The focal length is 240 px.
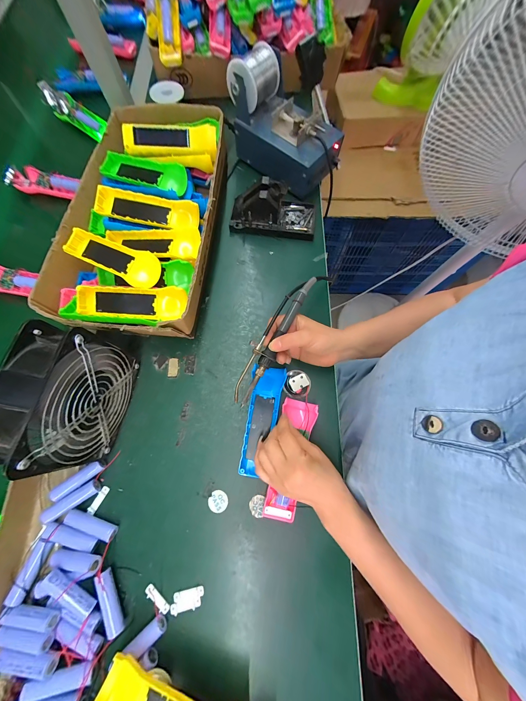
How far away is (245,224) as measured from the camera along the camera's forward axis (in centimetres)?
43.8

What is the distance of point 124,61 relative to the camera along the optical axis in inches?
23.41

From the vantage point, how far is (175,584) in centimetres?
30.4

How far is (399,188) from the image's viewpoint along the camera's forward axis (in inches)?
32.86

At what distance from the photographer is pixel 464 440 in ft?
0.559

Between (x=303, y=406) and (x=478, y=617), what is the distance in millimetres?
240

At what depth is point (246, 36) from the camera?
47.4 cm

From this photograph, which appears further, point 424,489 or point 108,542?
point 108,542

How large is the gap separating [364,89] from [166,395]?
103.4 centimetres

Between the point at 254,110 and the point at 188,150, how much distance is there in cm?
14.9

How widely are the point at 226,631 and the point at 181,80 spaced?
0.963 meters

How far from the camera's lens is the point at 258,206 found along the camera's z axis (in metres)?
0.405

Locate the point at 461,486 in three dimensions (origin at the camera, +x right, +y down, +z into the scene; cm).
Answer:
(14.3, 9.8, 16.9)

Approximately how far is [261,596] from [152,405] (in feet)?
0.961

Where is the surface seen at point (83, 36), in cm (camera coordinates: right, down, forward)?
(-30.3, -53.1, 39.8)

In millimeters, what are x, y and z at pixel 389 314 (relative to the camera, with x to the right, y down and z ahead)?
(182, -51, 337)

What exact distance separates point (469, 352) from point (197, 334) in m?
0.346

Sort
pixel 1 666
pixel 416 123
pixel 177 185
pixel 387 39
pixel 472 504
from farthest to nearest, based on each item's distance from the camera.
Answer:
pixel 387 39 > pixel 416 123 > pixel 177 185 > pixel 1 666 > pixel 472 504

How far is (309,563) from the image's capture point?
30.6cm

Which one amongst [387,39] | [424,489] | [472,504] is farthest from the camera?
[387,39]

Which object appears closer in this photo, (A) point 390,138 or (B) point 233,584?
(B) point 233,584

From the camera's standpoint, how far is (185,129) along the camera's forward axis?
394 mm
